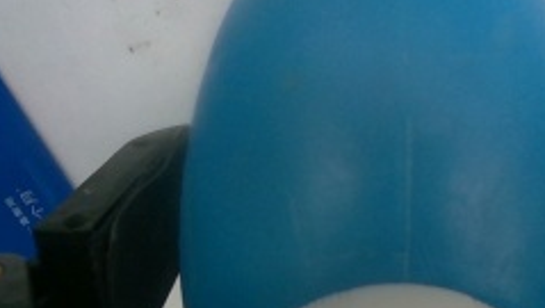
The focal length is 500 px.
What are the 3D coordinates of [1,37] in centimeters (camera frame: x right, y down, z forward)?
(-11.7, -5.1, 22.5)

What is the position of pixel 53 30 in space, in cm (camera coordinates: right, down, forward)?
(-9.3, -5.3, 22.1)

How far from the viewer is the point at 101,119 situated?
0.769 ft

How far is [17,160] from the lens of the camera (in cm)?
22.6

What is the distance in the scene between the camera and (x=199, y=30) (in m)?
0.212

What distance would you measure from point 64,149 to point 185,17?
88mm

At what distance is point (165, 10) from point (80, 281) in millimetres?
161

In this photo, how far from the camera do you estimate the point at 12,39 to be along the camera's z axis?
8.84 inches

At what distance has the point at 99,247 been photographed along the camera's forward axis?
0.070 meters

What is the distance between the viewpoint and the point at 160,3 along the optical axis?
0.687 feet

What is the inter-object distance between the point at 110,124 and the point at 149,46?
4.2 cm

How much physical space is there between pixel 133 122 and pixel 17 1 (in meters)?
0.069

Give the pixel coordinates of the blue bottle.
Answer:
[391,122]

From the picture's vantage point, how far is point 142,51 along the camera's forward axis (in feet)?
0.718

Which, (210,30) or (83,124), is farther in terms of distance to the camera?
(83,124)

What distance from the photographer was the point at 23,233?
0.219 metres
